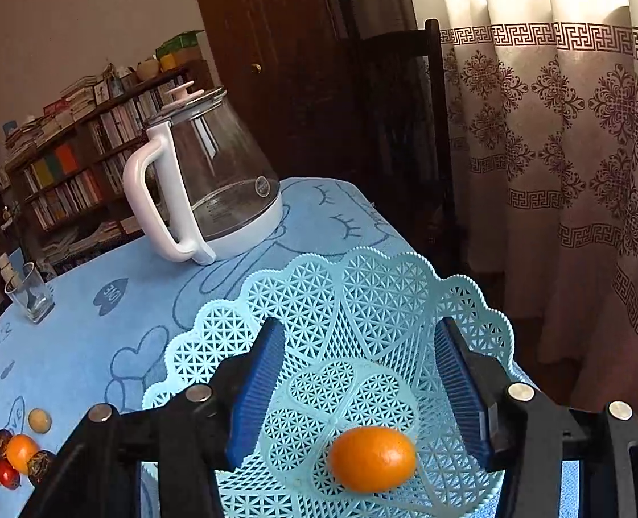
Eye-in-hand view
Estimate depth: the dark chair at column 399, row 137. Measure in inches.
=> ~45.9 inches
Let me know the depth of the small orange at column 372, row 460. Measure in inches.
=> ~5.7 inches
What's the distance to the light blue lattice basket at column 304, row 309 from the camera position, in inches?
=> ~10.3 inches
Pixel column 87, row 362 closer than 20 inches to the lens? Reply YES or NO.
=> YES
